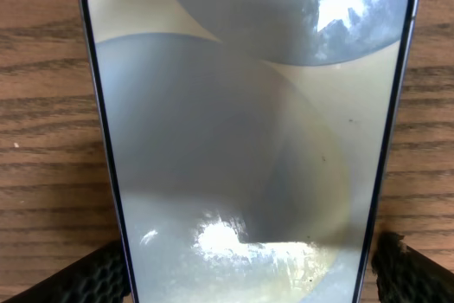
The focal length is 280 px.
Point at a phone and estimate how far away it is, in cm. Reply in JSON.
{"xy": [248, 86], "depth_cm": 6.9}
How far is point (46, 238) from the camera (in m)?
0.095
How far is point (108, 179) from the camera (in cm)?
8.6
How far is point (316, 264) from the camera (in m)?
0.088
